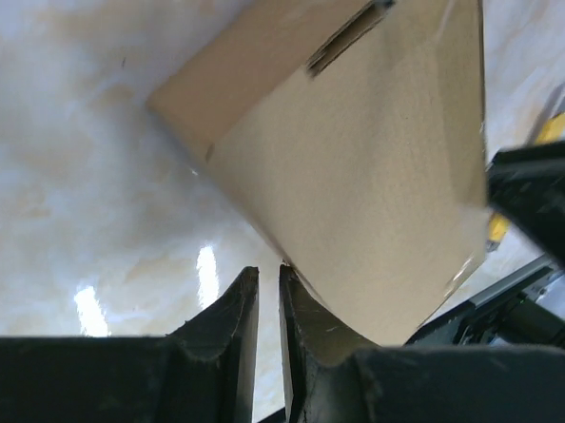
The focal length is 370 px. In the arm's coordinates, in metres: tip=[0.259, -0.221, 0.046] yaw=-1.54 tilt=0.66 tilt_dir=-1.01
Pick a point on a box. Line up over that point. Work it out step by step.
Box: pixel (329, 113)
Going straight down, the gripper lands at: (229, 238)
Offset right in the image: about 0.011 m
Offset up in the image: about 0.067 m
Image right, in the arm's axes = (cos(yaw), sin(yaw)) = (cos(-1.54), sin(-1.54)) = (0.031, -1.000)
Image up, in the arm's axes = (-sin(yaw), cos(yaw)) = (1.000, 0.031)
Move = offset right * image right + offset up * image up = 0.011 * (0.031, -1.000) + 0.067 * (1.000, 0.031) = (0.067, -0.009) m
Target = tip + move = (0.259, -0.221) + (0.067, -0.009) = (0.326, -0.230) m
Distance to move = sqrt(0.067^2 + (-0.009)^2) = 0.068 m
Already lined up (within 0.02 m)? 0.068 >= 0.02, so no
